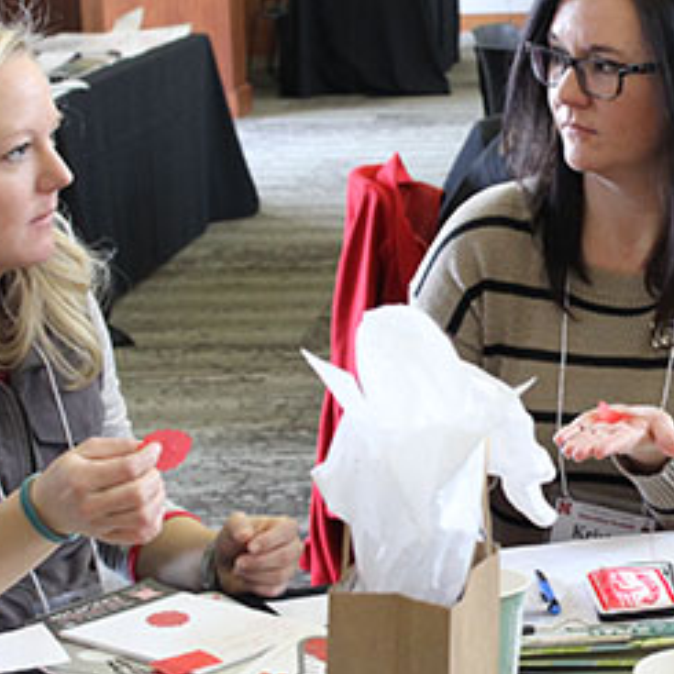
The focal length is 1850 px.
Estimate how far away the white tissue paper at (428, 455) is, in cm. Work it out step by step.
Edges: (425, 312), (425, 603)
Physical span ≈ 18.5 cm
Span in pixels = 603 - 312 = 291 px
Depth = focal length * physical span / span in pixels = 1850 * 18.5 / 291 = 117.6 cm
